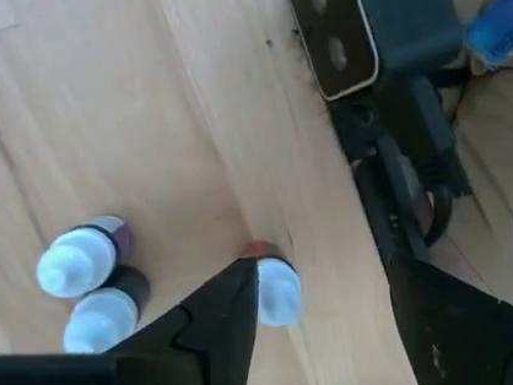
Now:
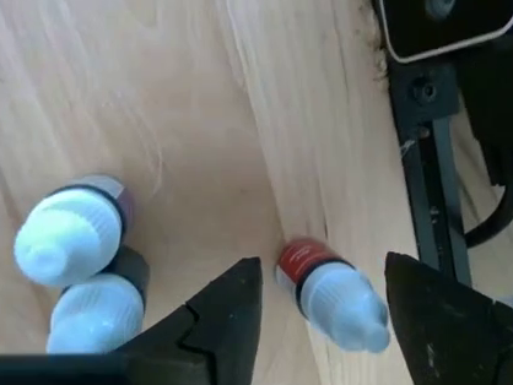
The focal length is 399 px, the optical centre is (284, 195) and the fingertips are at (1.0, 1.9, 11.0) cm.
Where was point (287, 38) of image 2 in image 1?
[240, 91]
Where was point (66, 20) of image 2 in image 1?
[71, 103]
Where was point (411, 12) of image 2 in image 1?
[325, 63]
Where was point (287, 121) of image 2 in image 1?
[247, 155]
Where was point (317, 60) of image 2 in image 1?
[266, 105]
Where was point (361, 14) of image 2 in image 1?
[298, 63]
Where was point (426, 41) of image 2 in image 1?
[338, 84]
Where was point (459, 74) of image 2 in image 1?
[376, 104]
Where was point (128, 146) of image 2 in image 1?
[125, 192]
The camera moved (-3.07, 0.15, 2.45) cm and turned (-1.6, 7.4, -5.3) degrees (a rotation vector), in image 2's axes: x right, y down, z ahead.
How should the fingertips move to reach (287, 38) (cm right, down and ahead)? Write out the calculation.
Same point in image 1: (240, 91)
Lens distortion: small
Without the rotation = (240, 91) rotated by (1.6, -7.4, 5.3) degrees = (197, 70)
Parallax in x = 197 - 287 = -90 px
Pixels from centre = 197 - 284 = -87 px
Depth = (focal length · move right - pixels from centre · move ahead) / parallax = (399 · (-3.07) - (-87) · 2.45) / (-90) = (-1224.93 - (-213.15)) / (-90) = -1011.78 / (-90) = 11.2 cm
Right of the camera = (x - centre x) · depth / focal length = (287 - 284) · 11.2 / 399 = 0.1 cm
Down from the camera = (y - centre y) · depth / focal length = (38 - 195) · 11.2 / 399 = -4.4 cm
From the fingertips = (right, down, depth) - fingertips = (0.1, -4.4, 11.2) - (1.0, 1.9, 11.0) = (-0.9, -6.3, 0.2) cm
Would the fingertips close on that exact spot? no
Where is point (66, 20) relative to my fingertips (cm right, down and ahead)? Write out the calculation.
Same point in image 1: (71, 103)
Lens distortion: small
Without the rotation = (71, 103) rotated by (1.6, -7.4, 5.3) degrees = (9, 59)
Parallax in x = 9 - 66 = -57 px
Pixels from centre = 9 - 284 = -275 px
Depth = (focal length · move right - pixels from centre · move ahead) / parallax = (399 · (-3.07) - (-275) · 2.45) / (-57) = (-1224.93 - (-673.75)) / (-57) = -551.18 / (-57) = 9.7 cm
Right of the camera = (x - centre x) · depth / focal length = (66 - 284) · 9.7 / 399 = -5.3 cm
Down from the camera = (y - centre y) · depth / focal length = (20 - 195) · 9.7 / 399 = -4.3 cm
From the fingertips = (right, down, depth) - fingertips = (-5.3, -4.3, 9.7) - (1.0, 1.9, 11.0) = (-6.3, -6.2, -1.3) cm
Would the fingertips close on that exact spot? no
